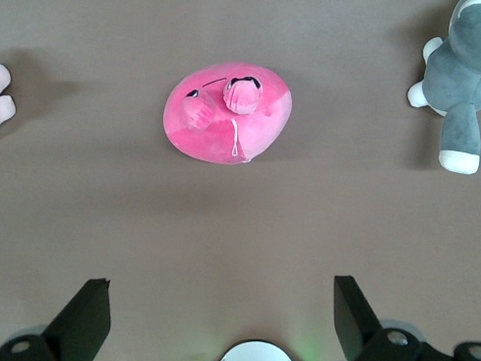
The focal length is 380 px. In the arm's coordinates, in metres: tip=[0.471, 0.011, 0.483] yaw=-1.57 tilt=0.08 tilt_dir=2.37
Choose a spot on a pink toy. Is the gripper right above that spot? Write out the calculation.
Pink toy: at (228, 109)
Spot straight below the gripper: (252, 142)
Offset right in the picture: about -0.029 m
Offset up in the picture: about 0.047 m
Picture right, in the arm's axes = (cos(yaw), sin(yaw)) = (cos(-1.57), sin(-1.57)) = (0.001, -1.000)
Picture up, in the arm's axes = (-sin(yaw), cos(yaw)) = (1.000, 0.001)
Move = offset right * picture right + offset up * picture up = -0.029 * (0.001, -1.000) + 0.047 * (1.000, 0.001) = (0.047, 0.029) m
Target = tip + move = (0.471, 0.011) + (0.047, 0.029) = (0.518, 0.040) m
Distance to move = sqrt(0.047^2 + 0.029^2) = 0.055 m
Lined up (within 0.02 m)? 0.055 >= 0.02, so no
